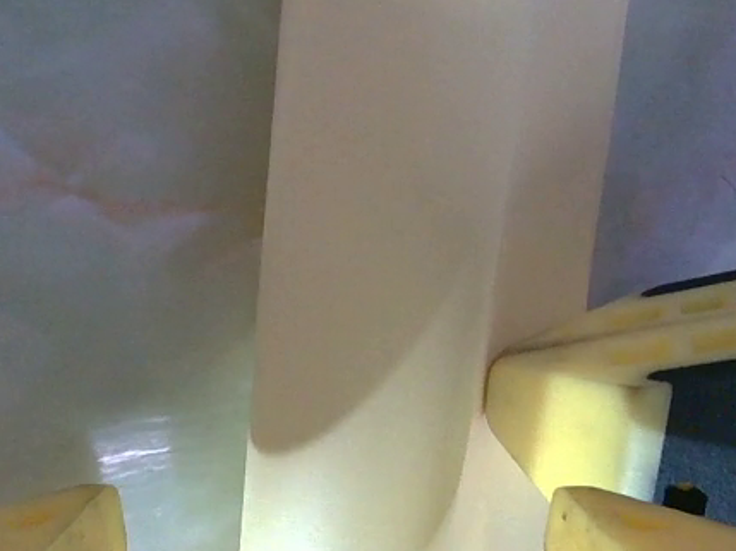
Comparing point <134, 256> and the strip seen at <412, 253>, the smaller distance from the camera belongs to point <134, 256>.
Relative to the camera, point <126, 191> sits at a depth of 9cm.
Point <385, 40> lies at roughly 10cm from the camera.
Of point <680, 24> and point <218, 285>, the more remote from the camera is point <680, 24>.
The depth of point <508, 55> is 12cm.
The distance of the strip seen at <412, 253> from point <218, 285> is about 3cm.
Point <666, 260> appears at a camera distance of 16cm.
